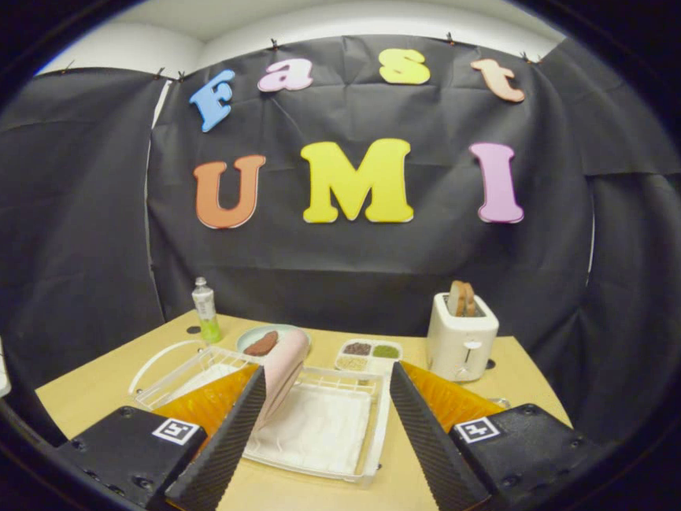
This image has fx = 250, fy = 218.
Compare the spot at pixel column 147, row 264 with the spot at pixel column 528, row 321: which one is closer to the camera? the spot at pixel column 528, row 321
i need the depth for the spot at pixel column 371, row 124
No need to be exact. 62 cm
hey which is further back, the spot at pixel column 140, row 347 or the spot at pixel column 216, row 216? the spot at pixel column 216, row 216
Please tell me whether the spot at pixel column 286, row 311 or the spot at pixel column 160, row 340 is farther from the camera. the spot at pixel column 286, row 311
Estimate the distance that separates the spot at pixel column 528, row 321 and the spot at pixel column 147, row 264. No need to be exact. 143 cm
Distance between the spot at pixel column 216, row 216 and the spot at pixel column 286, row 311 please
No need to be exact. 43 cm
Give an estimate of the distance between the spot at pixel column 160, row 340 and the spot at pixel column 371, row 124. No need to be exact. 94 cm
